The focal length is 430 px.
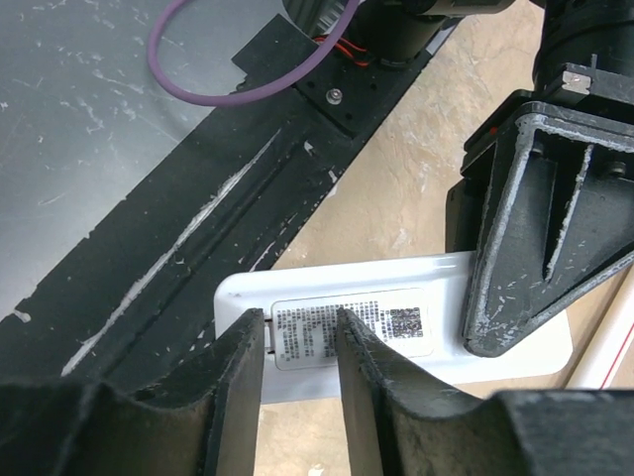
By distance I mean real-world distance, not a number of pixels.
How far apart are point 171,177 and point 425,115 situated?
230 mm

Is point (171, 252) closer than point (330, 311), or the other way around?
point (330, 311)

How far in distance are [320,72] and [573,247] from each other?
27.2 centimetres

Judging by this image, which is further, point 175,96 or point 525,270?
point 175,96

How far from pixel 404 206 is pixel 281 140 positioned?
0.116 metres

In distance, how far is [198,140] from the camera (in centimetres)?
32.5

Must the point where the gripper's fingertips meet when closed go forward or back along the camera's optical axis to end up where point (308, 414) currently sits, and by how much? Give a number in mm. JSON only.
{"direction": "forward", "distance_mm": 158}

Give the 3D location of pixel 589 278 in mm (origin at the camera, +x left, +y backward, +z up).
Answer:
(-91, -145, -13)

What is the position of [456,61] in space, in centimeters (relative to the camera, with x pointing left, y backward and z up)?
(-13.4, -42.0, 17.0)

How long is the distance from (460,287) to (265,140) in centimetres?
22.9

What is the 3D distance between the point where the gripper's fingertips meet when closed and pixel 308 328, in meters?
0.006

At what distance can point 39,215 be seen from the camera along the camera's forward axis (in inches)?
11.00

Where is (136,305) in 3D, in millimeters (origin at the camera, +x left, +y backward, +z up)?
(122, -287, -46)

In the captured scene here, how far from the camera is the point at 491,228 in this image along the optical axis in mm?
148

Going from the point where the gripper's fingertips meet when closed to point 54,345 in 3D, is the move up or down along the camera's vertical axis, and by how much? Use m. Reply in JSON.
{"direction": "down", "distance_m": 0.040}

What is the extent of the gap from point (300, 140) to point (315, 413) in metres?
0.210

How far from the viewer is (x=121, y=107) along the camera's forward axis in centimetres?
31.2

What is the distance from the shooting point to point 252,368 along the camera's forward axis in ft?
0.305

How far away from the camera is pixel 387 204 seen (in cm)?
36.2

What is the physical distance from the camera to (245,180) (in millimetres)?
330

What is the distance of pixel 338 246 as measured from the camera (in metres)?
0.341

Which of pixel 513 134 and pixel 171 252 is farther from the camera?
pixel 171 252

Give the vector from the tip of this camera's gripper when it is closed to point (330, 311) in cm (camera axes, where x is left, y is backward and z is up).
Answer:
(-1.0, -0.4, 0.2)

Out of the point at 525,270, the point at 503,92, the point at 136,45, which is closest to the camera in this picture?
the point at 525,270

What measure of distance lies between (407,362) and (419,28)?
0.317 metres

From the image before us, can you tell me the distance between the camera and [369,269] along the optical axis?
0.518ft

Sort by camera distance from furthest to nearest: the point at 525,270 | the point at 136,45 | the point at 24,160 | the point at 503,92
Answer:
the point at 503,92, the point at 136,45, the point at 24,160, the point at 525,270
